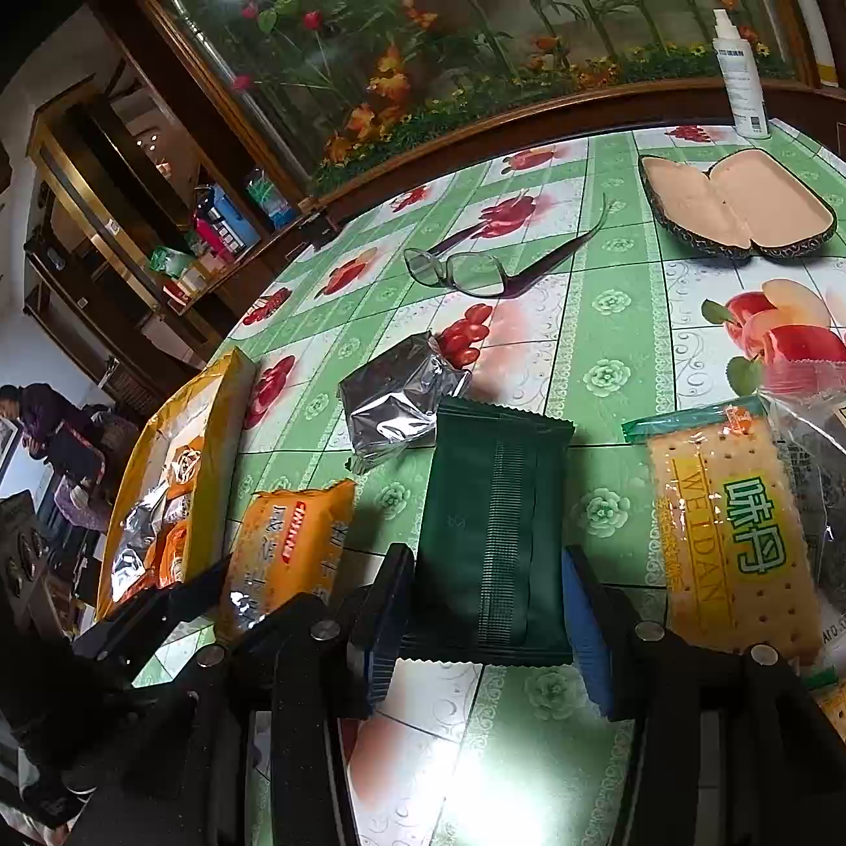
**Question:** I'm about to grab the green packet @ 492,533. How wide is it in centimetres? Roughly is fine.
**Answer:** about 4 cm

